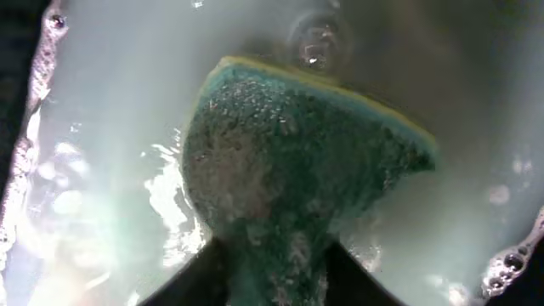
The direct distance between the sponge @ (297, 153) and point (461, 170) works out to 57 mm.
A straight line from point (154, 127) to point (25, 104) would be 42 mm long.
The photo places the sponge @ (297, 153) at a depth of 84 mm.
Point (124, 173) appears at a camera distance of 98 mm.
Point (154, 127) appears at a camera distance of 94 mm.
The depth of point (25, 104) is 89 mm.
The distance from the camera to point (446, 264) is 101 mm.
